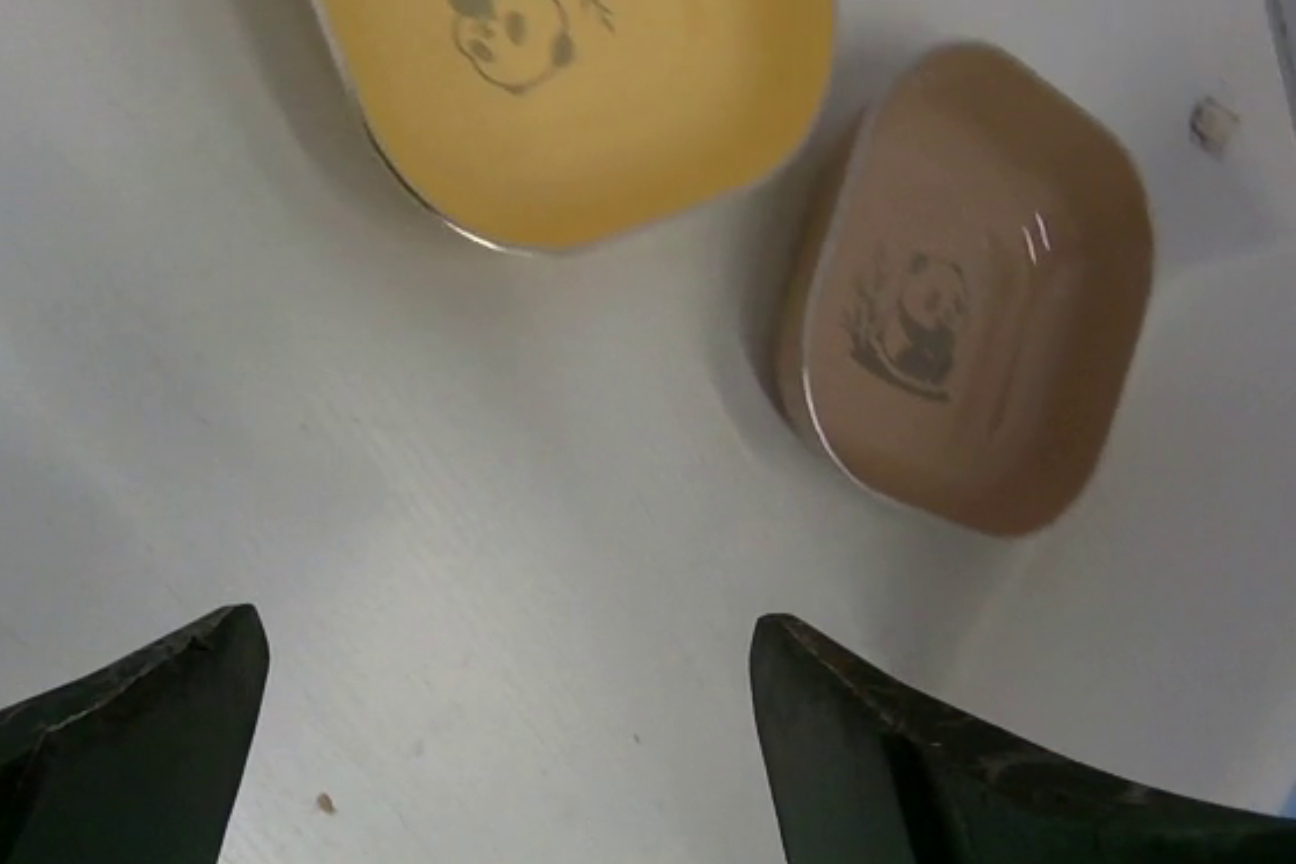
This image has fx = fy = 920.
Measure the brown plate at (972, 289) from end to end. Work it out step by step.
Physical span ≈ 14.1 cm
Edges: (892, 497), (1049, 85)
Span in pixels = √((1049 − 892)² + (497 − 85)²) = 441 px
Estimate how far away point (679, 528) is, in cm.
29.6
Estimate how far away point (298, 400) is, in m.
0.24
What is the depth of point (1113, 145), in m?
0.30
